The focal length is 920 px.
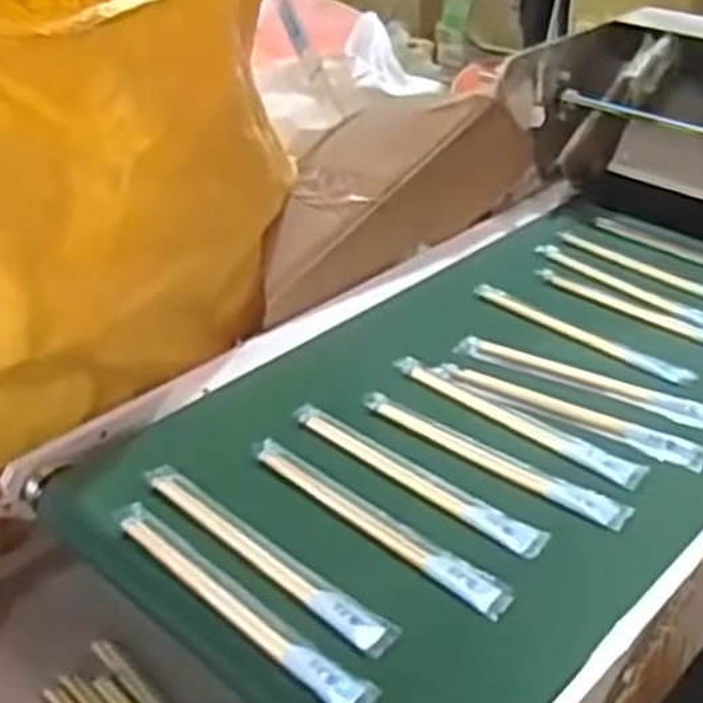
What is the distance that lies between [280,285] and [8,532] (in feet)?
0.977

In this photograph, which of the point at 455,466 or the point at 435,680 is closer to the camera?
the point at 435,680

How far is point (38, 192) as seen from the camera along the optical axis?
2.106ft

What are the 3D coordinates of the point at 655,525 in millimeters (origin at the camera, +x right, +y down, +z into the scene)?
(201, 115, 592)

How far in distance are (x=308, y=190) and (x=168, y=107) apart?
213 mm

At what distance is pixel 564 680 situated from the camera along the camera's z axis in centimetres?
50.1

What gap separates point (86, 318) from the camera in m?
0.705

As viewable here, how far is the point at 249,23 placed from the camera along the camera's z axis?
2.364ft

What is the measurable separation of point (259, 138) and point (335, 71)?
1.014 feet

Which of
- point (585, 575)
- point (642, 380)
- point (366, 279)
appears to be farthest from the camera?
point (366, 279)

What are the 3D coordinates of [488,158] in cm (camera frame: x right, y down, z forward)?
(14.2, -20.0, 95.3)

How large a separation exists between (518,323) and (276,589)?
359mm

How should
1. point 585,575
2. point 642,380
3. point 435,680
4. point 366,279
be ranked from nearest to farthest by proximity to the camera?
point 435,680
point 585,575
point 642,380
point 366,279

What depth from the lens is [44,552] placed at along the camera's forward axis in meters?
0.774

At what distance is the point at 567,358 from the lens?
0.767 meters

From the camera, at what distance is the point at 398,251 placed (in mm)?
925

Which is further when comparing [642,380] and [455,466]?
[642,380]

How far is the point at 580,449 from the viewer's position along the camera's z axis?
661 millimetres

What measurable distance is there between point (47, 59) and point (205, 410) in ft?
0.905

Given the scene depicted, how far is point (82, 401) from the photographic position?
2.506 ft

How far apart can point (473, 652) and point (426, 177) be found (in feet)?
1.694

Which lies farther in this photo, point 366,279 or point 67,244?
point 366,279

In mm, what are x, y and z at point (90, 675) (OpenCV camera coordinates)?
(-180, 226, 659)
